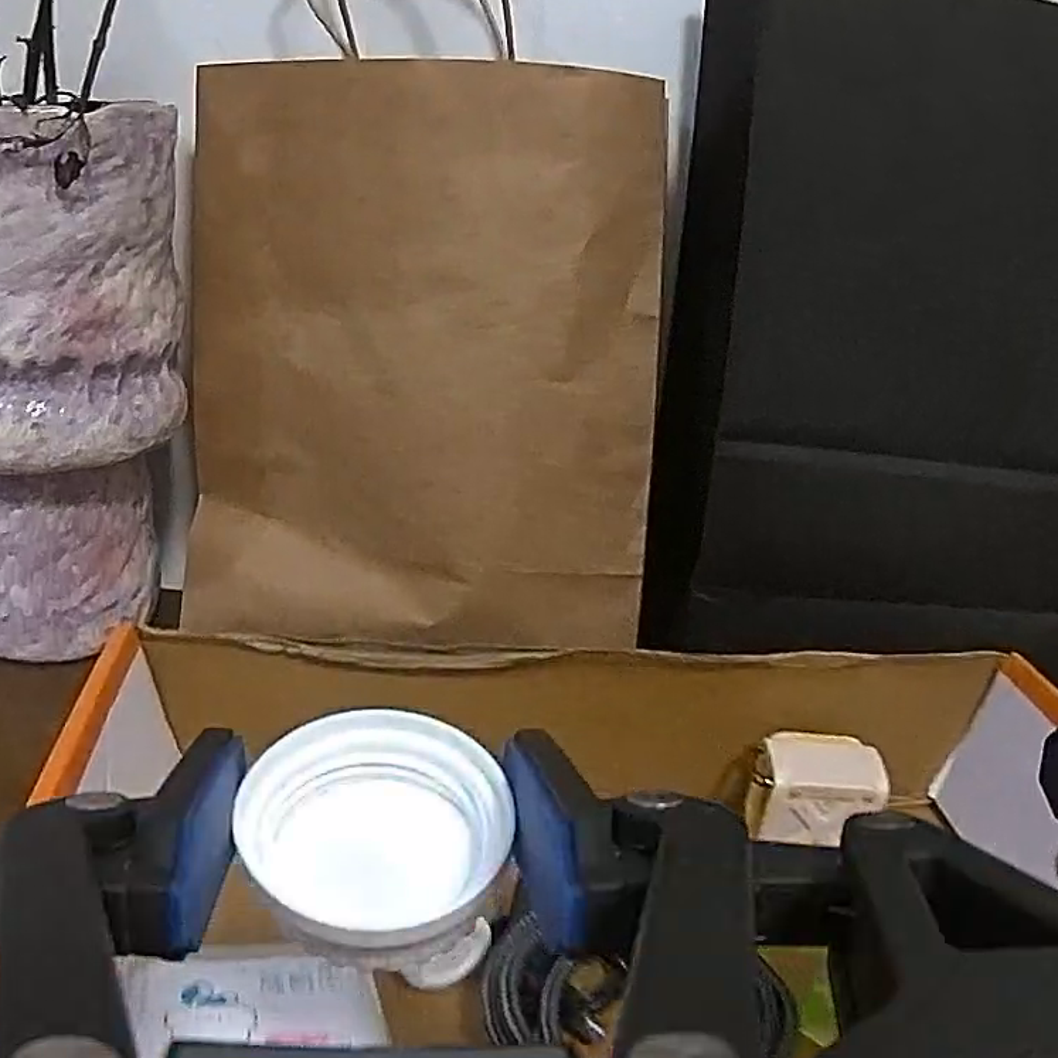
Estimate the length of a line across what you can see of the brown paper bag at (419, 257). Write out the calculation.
Actual size ≈ 20.0 cm
Edge pixels: (193, 248), (659, 267)
Size in the image = √((659 − 193)² + (267 − 248)²) = 466 px
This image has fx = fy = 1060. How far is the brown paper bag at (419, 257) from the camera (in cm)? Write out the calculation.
Distance = focal length × actual size ÷ size in the image = 1060 × 20.0 ÷ 466 = 45.5 cm
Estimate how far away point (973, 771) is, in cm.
34.4
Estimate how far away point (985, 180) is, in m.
0.351
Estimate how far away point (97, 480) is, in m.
0.436
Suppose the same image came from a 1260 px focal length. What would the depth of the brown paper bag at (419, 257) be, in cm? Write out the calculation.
Distance = focal length × actual size ÷ size in the image = 1260 × 20.0 ÷ 466 = 54.1 cm
